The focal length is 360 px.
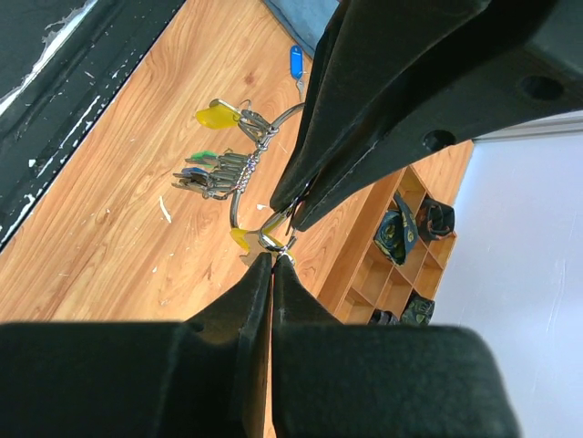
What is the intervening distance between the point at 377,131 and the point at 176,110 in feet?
1.196

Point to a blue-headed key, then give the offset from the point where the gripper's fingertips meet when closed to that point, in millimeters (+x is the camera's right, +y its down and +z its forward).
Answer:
(293, 59), offset (14, -250, 370)

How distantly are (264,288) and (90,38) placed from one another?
37.8 centimetres

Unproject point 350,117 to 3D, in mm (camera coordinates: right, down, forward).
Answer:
(18, -29, 105)

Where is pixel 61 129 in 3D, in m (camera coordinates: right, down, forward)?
(-0.225, -0.087, 0.348)

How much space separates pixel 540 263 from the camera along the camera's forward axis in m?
0.694

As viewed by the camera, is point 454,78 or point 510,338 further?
point 510,338

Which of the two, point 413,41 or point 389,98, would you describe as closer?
point 413,41

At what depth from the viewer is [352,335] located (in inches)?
1.29

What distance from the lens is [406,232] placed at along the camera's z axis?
0.618m

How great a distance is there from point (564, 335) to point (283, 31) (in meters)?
0.690

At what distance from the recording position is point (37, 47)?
0.328 metres

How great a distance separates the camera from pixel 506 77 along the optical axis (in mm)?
70

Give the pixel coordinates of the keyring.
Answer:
(239, 195)

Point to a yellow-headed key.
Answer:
(217,115)

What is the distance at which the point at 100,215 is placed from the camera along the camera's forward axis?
0.376 metres

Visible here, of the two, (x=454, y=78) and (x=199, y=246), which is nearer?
(x=454, y=78)

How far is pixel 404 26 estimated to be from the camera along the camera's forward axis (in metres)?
0.072

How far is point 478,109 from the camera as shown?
0.269ft

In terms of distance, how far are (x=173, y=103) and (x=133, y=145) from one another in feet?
0.229
